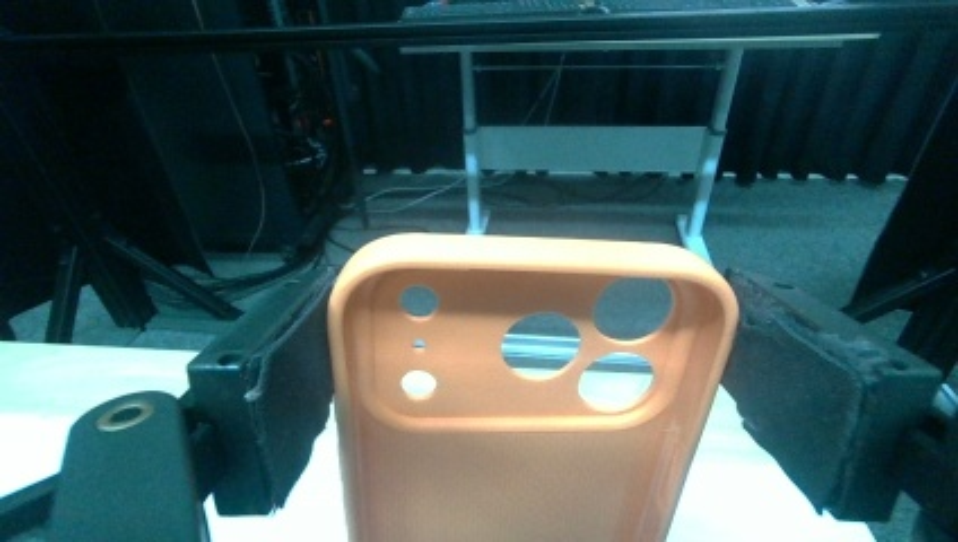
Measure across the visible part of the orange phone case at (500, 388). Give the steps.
Actual size ≈ 6.8 cm
Edges: (337, 388), (715, 388)
Size in the image = 715 - 337 = 378 px
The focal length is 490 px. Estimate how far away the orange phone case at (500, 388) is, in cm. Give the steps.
Depth = focal length × actual size / size in the image = 490 × 6.8 / 378 = 8.8 cm
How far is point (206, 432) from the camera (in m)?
0.065
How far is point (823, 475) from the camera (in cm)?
7.2
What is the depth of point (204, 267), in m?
1.391
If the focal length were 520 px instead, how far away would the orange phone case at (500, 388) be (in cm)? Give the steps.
Depth = focal length × actual size / size in the image = 520 × 6.8 / 378 = 9.4 cm
